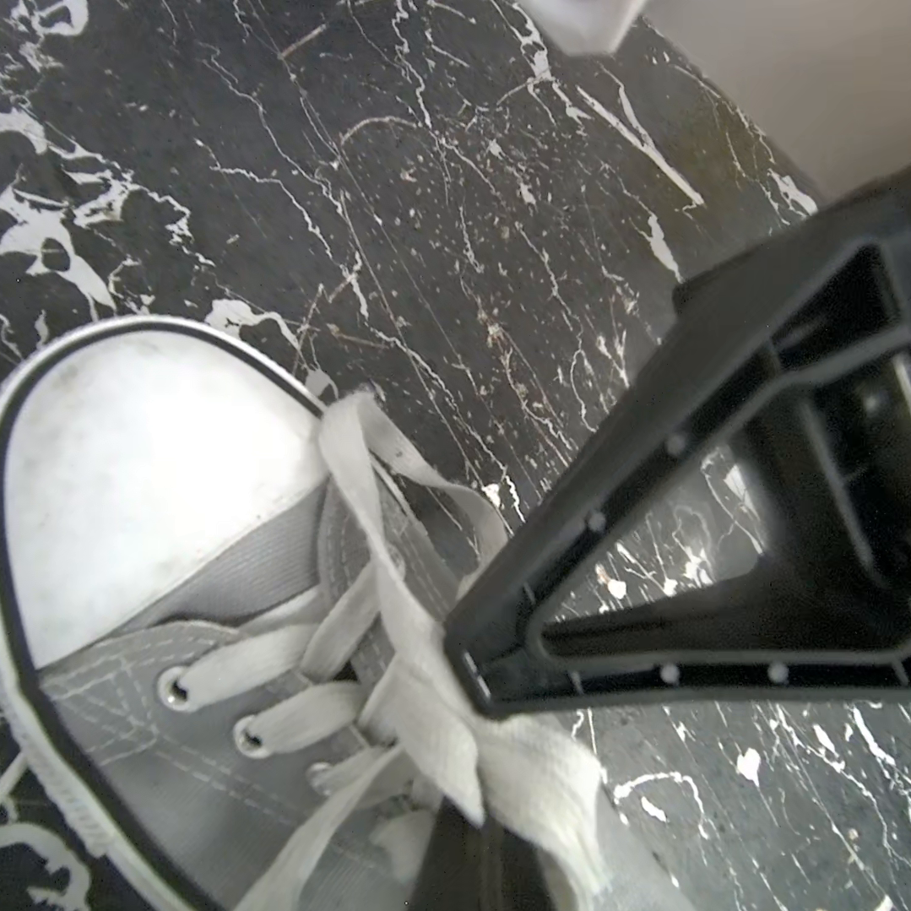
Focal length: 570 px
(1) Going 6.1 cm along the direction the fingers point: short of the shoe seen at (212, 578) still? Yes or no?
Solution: No.
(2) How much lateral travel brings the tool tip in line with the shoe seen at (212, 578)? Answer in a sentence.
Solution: Relative to the jaws, the side-to-side position of the shoe seen at (212, 578) is 5.2 cm left.
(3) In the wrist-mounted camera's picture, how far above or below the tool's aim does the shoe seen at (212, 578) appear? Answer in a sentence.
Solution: Viewed through the wrist-mounted camera, the shoe seen at (212, 578) is displaced vertically from the gripper's boresight by 2.5 cm up.
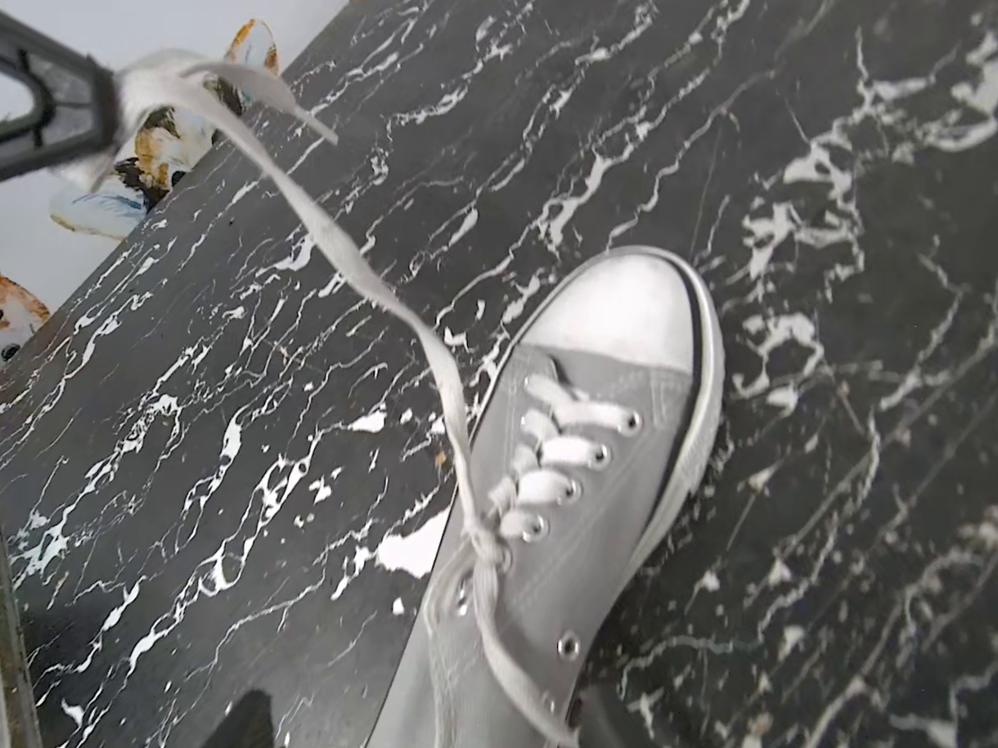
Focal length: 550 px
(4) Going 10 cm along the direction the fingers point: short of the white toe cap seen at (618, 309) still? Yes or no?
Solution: Yes.
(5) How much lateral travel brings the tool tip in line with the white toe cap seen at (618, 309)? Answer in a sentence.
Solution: Relative to the jaws, the side-to-side position of the white toe cap seen at (618, 309) is 6.8 cm right.
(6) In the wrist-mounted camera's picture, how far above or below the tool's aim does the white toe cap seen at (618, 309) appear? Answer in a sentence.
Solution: Viewed through the wrist-mounted camera, the white toe cap seen at (618, 309) is displaced vertically from the gripper's boresight by 2.2 cm up.
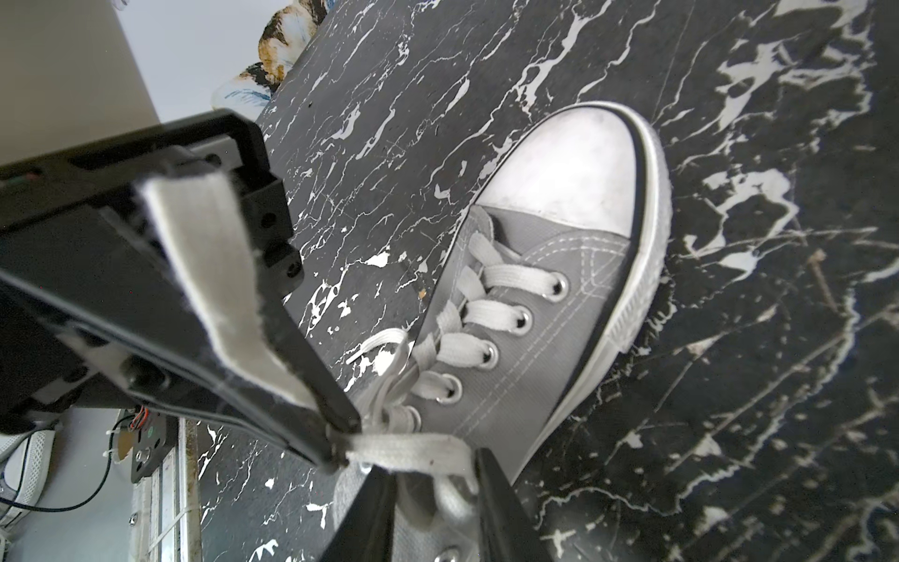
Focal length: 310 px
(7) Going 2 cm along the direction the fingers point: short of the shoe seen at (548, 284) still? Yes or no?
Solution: Yes.
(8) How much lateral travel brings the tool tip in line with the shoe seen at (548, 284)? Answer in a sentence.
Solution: Relative to the jaws, the side-to-side position of the shoe seen at (548, 284) is 3.3 cm right.
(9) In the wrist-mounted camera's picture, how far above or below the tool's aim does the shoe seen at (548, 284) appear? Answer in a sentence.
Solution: Viewed through the wrist-mounted camera, the shoe seen at (548, 284) is displaced vertically from the gripper's boresight by 4.0 cm up.
